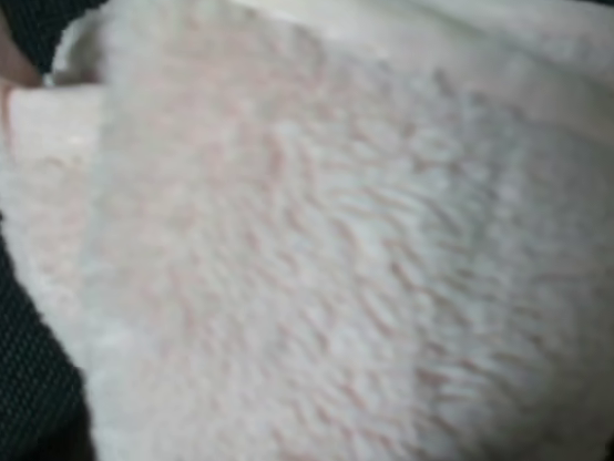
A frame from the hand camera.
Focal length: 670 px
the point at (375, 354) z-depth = 0.060 m
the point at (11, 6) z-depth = 0.124 m
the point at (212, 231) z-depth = 0.065 m
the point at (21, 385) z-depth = 0.144 m
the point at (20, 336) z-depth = 0.141 m
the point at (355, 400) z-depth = 0.061 m
